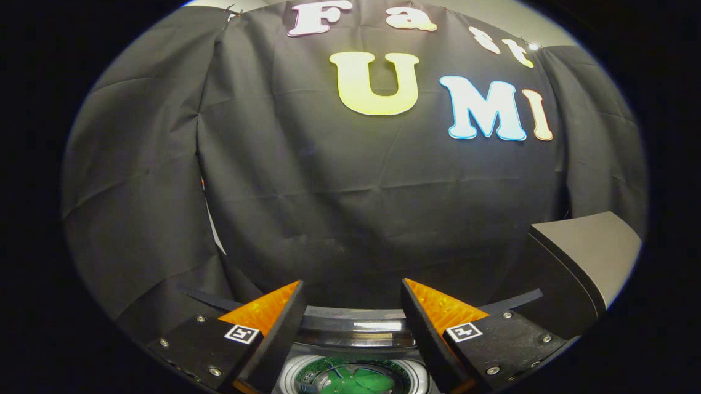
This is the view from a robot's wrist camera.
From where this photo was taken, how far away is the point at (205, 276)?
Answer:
48.4 cm
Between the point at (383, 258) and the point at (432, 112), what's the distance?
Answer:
63.7 cm
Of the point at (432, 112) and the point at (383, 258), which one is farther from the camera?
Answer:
the point at (383, 258)
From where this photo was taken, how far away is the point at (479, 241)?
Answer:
70.2 cm
